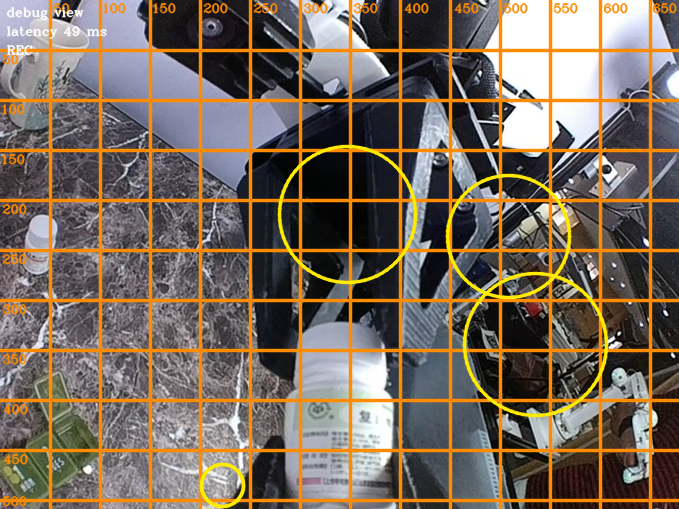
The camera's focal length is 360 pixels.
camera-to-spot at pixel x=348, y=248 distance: 6.5 inches
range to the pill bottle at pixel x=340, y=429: 3.0 inches
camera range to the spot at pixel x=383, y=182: 3.9 inches
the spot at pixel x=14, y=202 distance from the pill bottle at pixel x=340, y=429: 17.4 inches
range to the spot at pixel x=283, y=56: 4.0 inches
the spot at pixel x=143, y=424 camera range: 11.2 inches
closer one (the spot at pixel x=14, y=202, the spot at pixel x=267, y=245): the spot at pixel x=267, y=245
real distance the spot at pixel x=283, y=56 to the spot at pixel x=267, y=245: 2.5 inches
